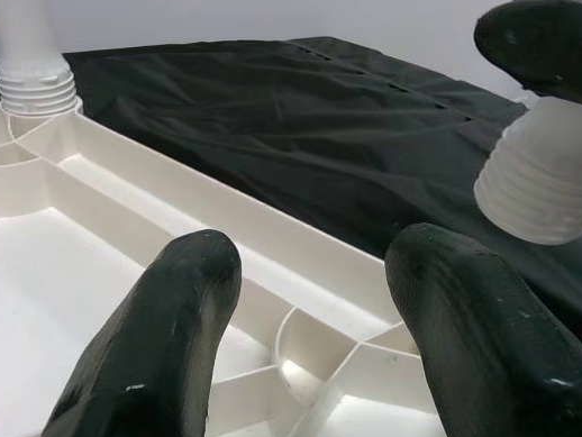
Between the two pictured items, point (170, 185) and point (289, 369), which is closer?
point (289, 369)

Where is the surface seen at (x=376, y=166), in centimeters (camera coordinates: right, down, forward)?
(6.8, -4.0, 35.6)

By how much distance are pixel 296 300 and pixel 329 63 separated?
1.440 ft

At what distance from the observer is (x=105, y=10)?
501 mm

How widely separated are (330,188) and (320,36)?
1.576ft

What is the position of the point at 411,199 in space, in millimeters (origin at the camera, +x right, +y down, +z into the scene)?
(85, -13, 320)

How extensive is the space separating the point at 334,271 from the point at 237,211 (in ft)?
0.22

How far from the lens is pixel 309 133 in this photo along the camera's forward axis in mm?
398

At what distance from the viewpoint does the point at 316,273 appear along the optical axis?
0.24 meters

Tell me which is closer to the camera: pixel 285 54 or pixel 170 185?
pixel 170 185

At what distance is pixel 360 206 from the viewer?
0.987ft

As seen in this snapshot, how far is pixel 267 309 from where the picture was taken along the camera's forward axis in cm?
20.2

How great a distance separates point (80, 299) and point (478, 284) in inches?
7.71

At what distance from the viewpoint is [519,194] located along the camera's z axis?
193 mm

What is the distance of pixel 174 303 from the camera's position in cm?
6.7

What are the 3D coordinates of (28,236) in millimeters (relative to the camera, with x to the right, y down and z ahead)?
(-145, 10, 247)

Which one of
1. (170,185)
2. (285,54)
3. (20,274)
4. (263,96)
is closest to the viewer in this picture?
(20,274)

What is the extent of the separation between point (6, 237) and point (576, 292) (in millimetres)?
323

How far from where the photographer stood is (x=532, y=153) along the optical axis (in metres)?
0.18

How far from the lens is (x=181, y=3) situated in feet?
1.82

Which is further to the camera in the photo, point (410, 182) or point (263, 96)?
point (263, 96)

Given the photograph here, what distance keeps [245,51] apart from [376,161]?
0.31 meters

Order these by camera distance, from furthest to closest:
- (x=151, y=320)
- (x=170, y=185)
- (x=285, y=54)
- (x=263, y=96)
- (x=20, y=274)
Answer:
1. (x=285, y=54)
2. (x=263, y=96)
3. (x=170, y=185)
4. (x=20, y=274)
5. (x=151, y=320)
